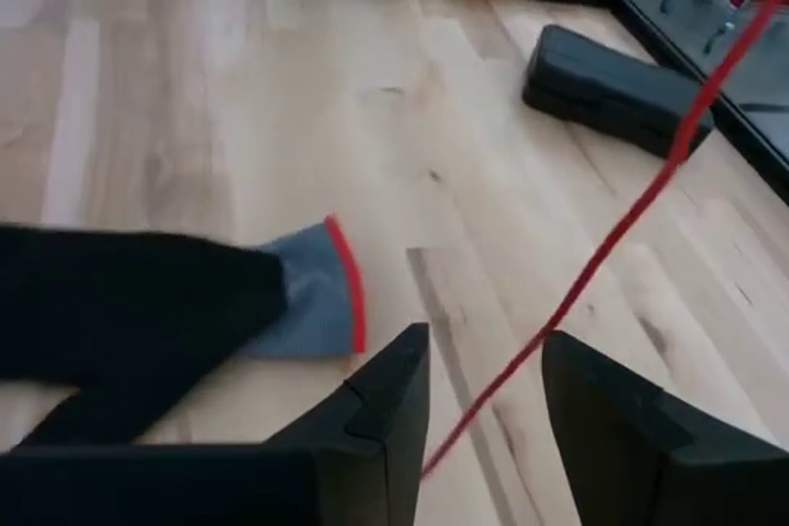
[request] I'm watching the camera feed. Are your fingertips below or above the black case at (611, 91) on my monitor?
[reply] below
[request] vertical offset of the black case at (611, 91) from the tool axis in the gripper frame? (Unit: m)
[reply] 0.054 meters up
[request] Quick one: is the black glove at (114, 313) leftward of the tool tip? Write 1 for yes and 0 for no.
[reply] 1
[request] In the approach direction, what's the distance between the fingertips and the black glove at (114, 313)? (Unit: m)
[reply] around 0.088 meters
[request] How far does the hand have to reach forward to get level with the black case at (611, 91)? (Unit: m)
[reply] around 0.309 meters
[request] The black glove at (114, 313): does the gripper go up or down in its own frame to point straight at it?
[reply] down
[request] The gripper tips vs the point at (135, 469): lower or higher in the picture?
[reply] higher
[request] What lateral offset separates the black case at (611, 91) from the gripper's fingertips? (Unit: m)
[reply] 0.123 meters to the right
